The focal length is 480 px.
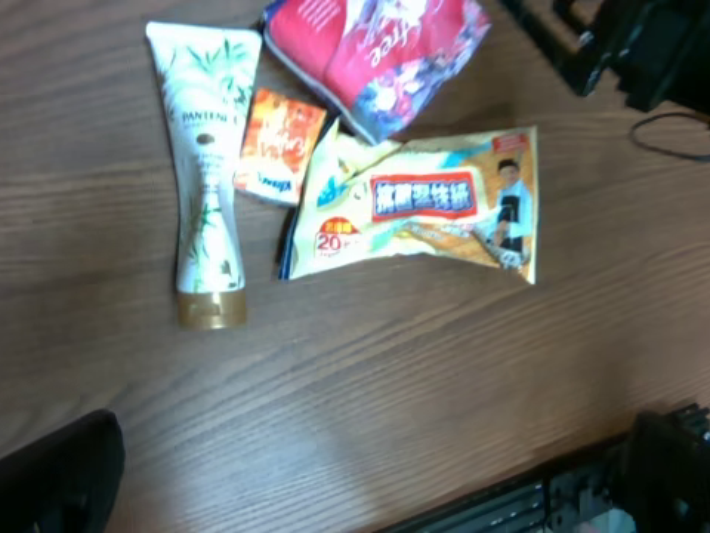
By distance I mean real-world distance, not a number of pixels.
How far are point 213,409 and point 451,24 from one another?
0.349 meters

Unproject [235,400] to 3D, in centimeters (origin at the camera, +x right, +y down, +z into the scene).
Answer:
(-9.9, 11.1, 40.1)

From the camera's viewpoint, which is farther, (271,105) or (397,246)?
(397,246)

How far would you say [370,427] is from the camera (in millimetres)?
444

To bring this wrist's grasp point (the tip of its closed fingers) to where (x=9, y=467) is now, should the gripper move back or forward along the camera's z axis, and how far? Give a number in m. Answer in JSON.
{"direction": "back", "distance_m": 0.026}

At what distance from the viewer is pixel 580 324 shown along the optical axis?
0.508 metres

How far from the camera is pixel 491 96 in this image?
43.5 centimetres

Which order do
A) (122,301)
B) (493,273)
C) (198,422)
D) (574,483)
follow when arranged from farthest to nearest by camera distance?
(574,483), (493,273), (198,422), (122,301)

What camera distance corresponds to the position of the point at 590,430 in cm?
53.5

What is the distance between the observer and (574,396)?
520 mm

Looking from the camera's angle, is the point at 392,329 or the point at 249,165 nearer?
the point at 249,165

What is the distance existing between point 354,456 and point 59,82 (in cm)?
38.0

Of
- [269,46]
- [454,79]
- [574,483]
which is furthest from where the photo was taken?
[574,483]

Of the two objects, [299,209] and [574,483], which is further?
[574,483]

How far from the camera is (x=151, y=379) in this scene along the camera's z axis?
37.6 centimetres

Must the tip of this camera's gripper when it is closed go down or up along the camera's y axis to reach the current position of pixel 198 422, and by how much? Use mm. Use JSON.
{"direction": "down", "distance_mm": 93}

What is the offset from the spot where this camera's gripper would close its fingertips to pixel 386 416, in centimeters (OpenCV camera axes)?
(2.9, 10.6, 35.3)

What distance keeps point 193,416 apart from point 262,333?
8.6 centimetres

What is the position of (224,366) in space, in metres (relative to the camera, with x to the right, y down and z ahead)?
(-0.106, 0.081, 0.393)

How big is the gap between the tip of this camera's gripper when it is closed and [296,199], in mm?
284

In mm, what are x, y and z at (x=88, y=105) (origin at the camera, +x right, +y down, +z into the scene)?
(-186, -112, 336)

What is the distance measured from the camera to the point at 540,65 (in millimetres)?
447

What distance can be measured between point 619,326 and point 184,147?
1.573 ft

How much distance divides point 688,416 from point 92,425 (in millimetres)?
669

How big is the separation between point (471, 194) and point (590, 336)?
25.3 centimetres

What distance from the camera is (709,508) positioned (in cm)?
6.8

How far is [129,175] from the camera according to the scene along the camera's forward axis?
35.1cm
